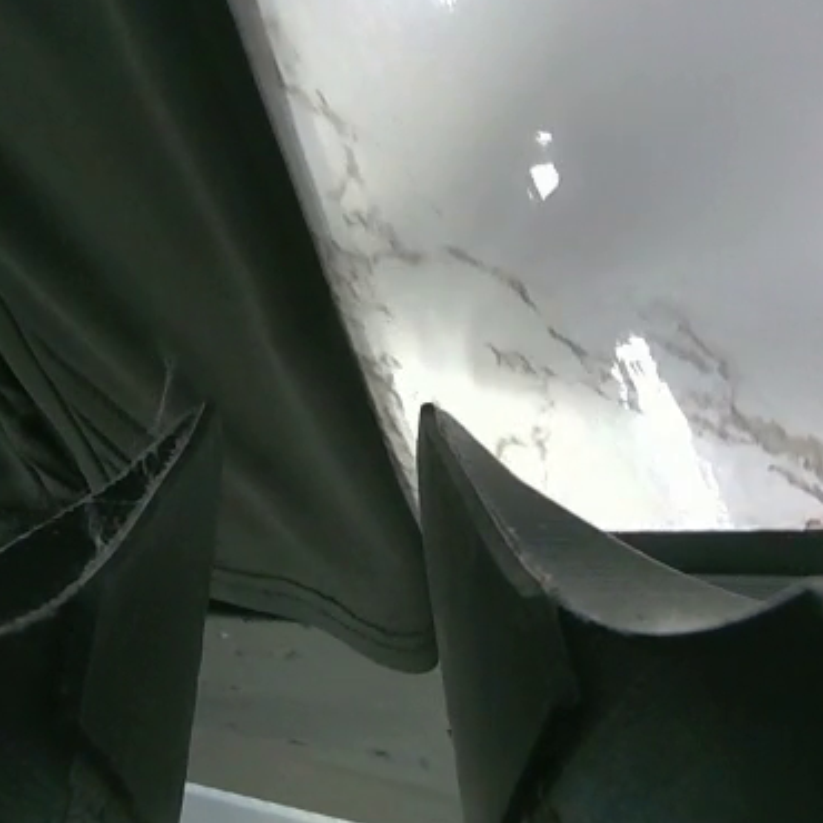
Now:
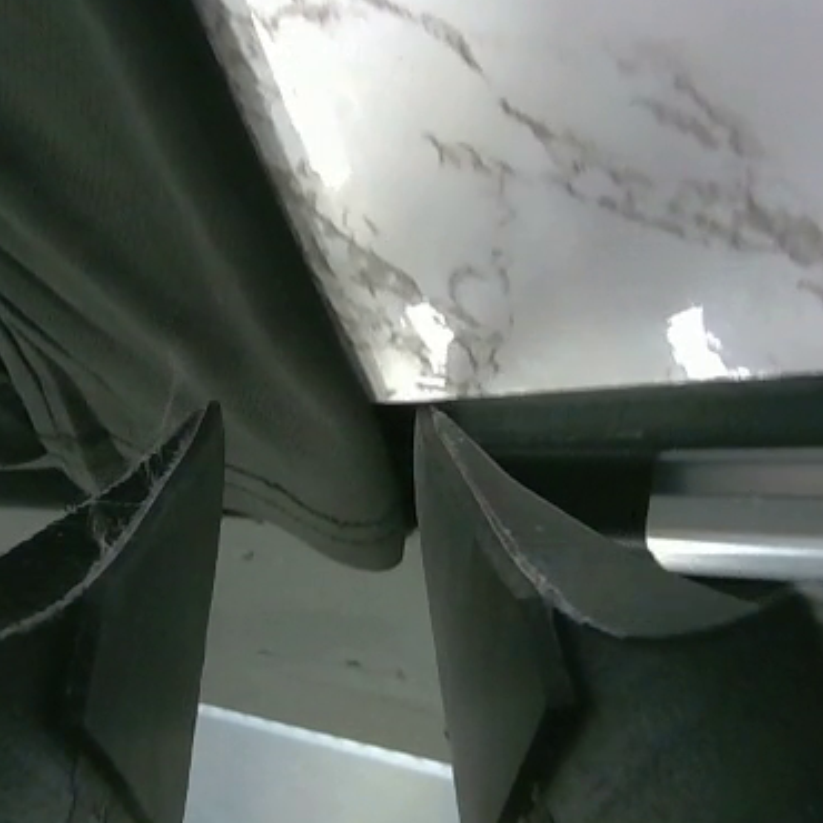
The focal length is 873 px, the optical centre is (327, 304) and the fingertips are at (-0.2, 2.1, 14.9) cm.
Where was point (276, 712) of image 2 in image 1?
[299, 800]
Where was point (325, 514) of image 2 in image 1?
[375, 624]
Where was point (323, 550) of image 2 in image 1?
[367, 654]
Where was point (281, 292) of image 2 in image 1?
[356, 446]
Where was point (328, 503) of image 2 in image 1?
[378, 615]
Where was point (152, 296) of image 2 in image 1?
[240, 441]
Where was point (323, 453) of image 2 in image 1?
[377, 572]
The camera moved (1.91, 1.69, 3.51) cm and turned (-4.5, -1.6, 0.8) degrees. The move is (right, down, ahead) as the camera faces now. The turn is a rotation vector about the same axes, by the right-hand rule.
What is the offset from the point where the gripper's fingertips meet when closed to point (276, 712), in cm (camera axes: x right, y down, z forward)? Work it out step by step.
In image 1: (299, 800)
Lens distortion: small
Without the rotation = (299, 800) rotated by (4.5, 1.6, -0.8) degrees = (330, 713)
Parallax in x = 330 − 276 = 54 px
Pixels from centre = 330 − 327 = 3 px
Depth = (focal length × move right − pixels from centre × move ahead) ÷ parallax = (873 × 1.91 − 3 × 3.51) ÷ 54 = (1667.43 − 10.53) ÷ 54 = 1656.9 ÷ 54 = 30.7 cm
Right of the camera ≈ -1.8 cm
Down from the camera ≈ 14.5 cm
From the fingertips = (right, down, depth) − fingertips = (-1.8, 14.5, 30.7) − (-0.2, 2.1, 14.9) = (-1.6, 12.4, 15.8) cm
Between the fingers? no
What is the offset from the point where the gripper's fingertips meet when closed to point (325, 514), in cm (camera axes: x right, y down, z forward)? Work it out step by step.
In image 1: (375, 624)
Lens distortion: small
Without the rotation = (375, 624) rotated by (4.5, 1.6, -0.8) degrees = (402, 548)
Parallax in x = 402 − 325 = 77 px
Pixels from centre = 402 − 327 = 75 px
Depth = (focal length × move right − pixels from centre × move ahead) ÷ parallax = (873 × 1.91 − 75 × 3.51) ÷ 77 = (1667.43 − 263.25) ÷ 77 = 1404.18 ÷ 77 = 18.2 cm
Right of the camera = (x − centre x) × depth ÷ focal length = (325 − 327) × 18.2 ÷ 873 = 0.0 cm
Down from the camera = (y − centre y) × depth ÷ focal length = (514 − 304) × 18.2 ÷ 873 = 4.4 cm
From the fingertips = (right, down, depth) − fingertips = (0.0, 4.4, 18.2) − (-0.2, 2.1, 14.9) = (0.2, 2.3, 3.3) cm
Between the fingers? no
